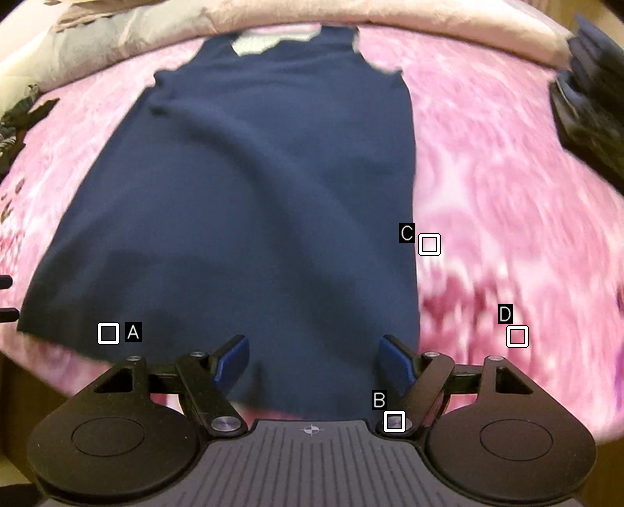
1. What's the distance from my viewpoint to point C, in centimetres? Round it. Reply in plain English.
About 26 cm from the camera.
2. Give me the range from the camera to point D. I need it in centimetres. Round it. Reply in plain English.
It's roughly 21 cm from the lens.
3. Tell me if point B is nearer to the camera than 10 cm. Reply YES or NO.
YES.
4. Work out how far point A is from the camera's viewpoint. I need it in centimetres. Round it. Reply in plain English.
The camera is 21 cm from point A.
